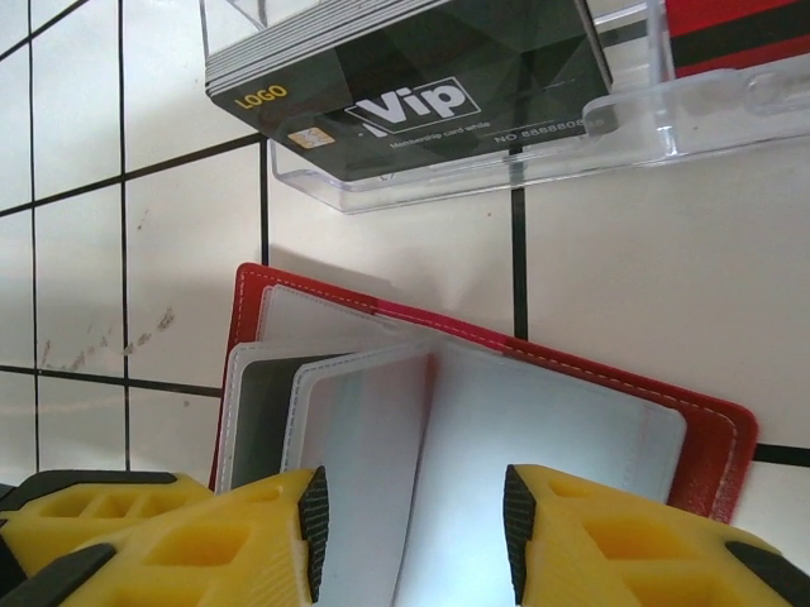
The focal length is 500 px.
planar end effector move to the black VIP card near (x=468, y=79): 1.1 centimetres to the right / 6.9 centimetres up.
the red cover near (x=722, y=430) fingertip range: 6.9 centimetres.
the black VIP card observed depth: 10.5 centimetres.
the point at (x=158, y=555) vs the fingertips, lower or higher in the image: Lower.
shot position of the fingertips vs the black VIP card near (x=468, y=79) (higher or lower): Lower.
